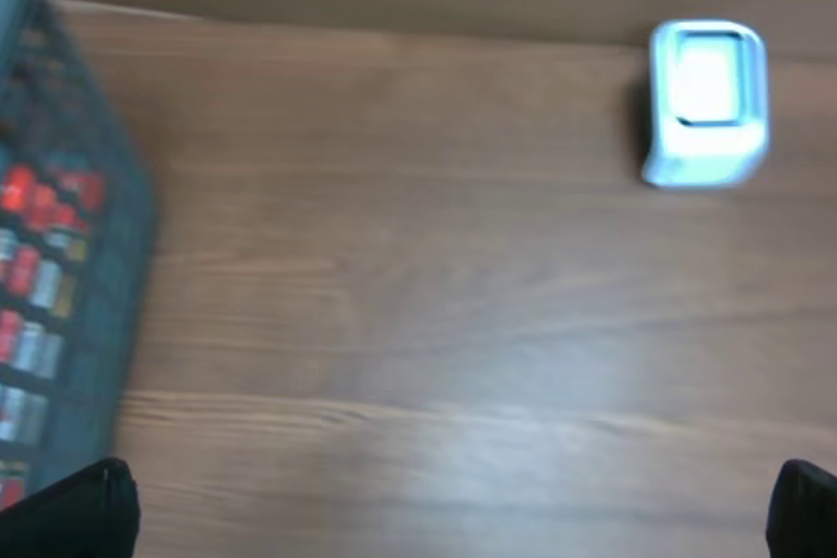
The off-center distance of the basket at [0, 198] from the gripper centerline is 9 in left.
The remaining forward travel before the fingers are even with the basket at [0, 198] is 8 in.
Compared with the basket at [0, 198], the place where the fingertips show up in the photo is lower.
